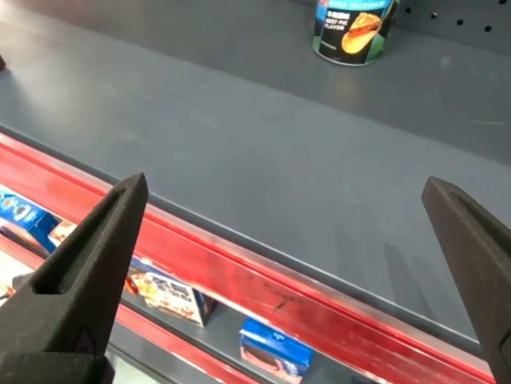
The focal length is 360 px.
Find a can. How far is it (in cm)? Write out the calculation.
Pixel: (353, 21)
Edge pixels: (314, 33), (387, 33)
Span in the image = 387 − 314 = 73 px
True span ≈ 6.6 cm
Distance from the camera = focal length × true span / span in the image = 360 × 6.6 / 73 = 32.5 cm
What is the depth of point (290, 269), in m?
0.230
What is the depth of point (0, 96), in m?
0.304
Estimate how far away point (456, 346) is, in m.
0.201
